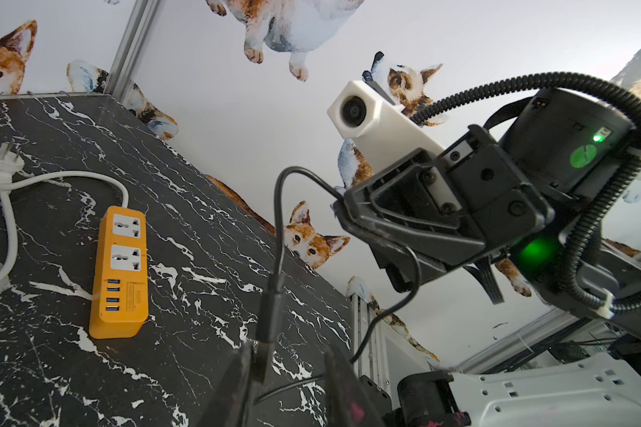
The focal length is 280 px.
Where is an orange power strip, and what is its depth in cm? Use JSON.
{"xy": [120, 276], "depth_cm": 32.6}
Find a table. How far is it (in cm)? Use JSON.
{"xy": [6, 367], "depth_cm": 24.3}
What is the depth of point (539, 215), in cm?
13.7
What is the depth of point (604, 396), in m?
0.31
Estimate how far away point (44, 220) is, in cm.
34.8
